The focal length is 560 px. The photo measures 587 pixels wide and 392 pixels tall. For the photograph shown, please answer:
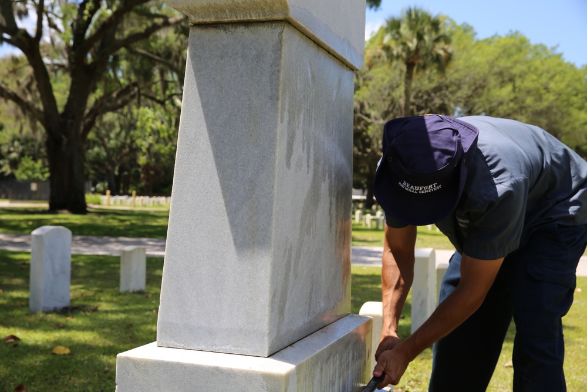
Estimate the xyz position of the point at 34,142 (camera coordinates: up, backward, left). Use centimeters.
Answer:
(427, -4469, 2070)

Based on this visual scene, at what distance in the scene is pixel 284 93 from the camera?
1.74 meters

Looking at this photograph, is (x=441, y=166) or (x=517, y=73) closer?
(x=441, y=166)

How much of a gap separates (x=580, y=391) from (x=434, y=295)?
1.79 metres

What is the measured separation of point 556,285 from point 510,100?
3006 cm

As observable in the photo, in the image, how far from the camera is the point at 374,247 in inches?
549

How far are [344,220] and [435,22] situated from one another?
23535mm

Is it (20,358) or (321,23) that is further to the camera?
(20,358)

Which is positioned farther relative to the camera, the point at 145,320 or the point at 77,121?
the point at 77,121

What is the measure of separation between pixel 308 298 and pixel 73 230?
14.0 meters

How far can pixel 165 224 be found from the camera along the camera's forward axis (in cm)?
1892

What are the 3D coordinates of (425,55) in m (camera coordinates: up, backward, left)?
(6.03, -24.03, -5.66)

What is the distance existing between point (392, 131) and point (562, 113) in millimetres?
33672

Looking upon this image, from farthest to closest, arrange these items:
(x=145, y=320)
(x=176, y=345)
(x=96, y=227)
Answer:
(x=96, y=227)
(x=145, y=320)
(x=176, y=345)

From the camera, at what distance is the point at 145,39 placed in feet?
66.6

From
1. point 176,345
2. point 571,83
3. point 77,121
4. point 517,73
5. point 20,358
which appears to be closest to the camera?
point 176,345

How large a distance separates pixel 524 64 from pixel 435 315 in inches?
1294

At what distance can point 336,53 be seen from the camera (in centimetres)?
225

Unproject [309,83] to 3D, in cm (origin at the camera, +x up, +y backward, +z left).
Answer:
(40, -197, -6)

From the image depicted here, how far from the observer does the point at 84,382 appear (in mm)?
3795

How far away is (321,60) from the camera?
6.93 ft

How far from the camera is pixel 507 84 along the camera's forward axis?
30375 mm

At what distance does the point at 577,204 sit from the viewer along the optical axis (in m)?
2.43
